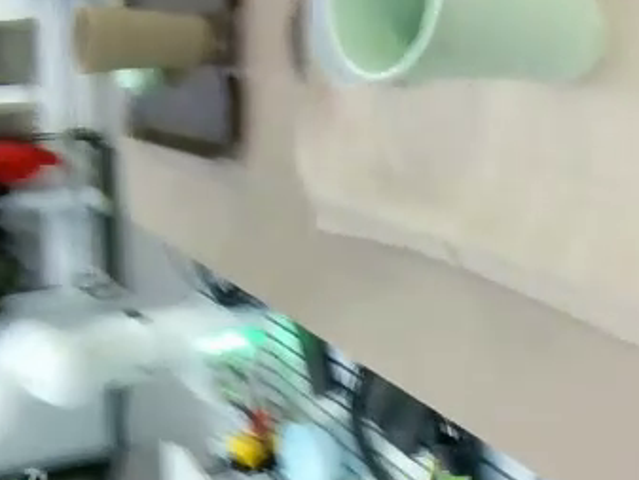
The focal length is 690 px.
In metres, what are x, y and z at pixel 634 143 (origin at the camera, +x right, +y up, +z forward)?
(0.187, 0.060, 0.379)

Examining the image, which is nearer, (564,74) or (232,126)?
(564,74)

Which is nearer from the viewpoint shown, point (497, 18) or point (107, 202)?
point (497, 18)

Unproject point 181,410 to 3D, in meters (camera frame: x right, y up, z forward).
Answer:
(-0.755, -0.937, 3.647)

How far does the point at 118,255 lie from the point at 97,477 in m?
2.075

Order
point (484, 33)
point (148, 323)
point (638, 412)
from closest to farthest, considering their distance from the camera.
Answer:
point (484, 33) → point (638, 412) → point (148, 323)

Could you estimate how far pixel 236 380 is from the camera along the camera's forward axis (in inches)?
44.98

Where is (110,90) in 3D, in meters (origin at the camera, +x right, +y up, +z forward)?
(-1.260, 0.945, 4.045)

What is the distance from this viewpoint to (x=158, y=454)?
4.120 metres

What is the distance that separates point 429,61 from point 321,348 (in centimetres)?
70.8

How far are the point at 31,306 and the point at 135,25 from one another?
408.2 cm

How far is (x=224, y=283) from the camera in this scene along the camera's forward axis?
1.166m

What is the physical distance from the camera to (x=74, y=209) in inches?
173.72

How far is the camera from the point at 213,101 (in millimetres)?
866

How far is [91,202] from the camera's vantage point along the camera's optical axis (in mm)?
4403

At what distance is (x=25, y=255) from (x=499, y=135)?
439.2 centimetres

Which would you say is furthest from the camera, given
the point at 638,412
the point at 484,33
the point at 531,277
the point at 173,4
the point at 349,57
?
the point at 173,4

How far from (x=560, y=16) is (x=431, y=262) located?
26.0 cm

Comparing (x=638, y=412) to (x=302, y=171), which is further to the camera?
(x=302, y=171)

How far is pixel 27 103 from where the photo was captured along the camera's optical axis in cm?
414.0

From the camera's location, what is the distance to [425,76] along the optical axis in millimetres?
334

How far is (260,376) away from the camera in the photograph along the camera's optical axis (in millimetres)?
1152

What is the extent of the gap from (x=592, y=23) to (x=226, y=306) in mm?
874
